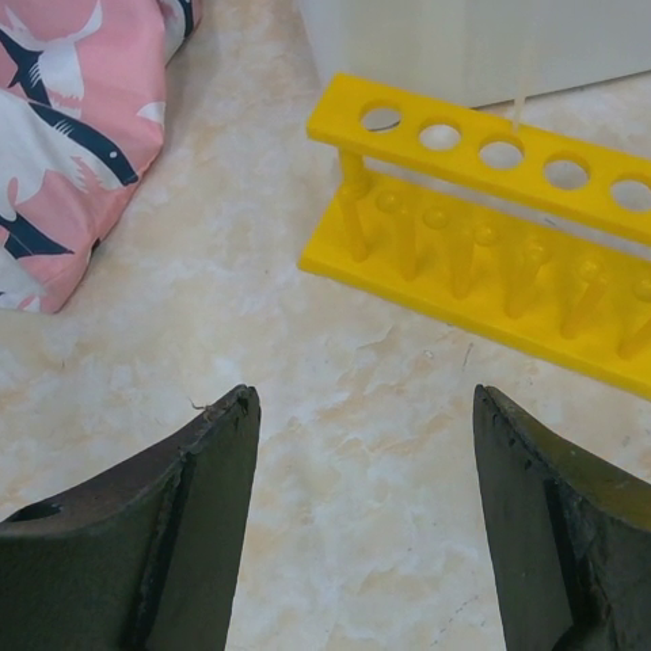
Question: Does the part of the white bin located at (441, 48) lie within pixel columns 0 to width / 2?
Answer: no

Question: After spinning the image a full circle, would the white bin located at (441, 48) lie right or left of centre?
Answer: right

